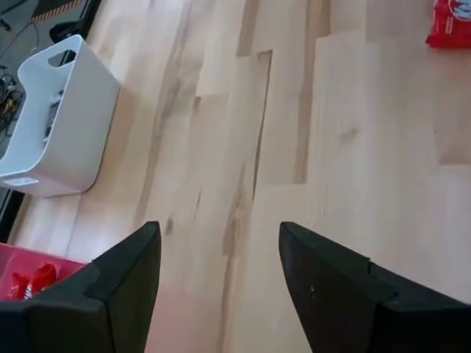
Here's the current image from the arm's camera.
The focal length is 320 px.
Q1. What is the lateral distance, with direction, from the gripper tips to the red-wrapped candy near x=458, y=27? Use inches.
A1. 7.3 to the right

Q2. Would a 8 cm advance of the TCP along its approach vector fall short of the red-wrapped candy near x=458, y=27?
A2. Yep.

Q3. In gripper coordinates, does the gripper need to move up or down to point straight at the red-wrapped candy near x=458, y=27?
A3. up

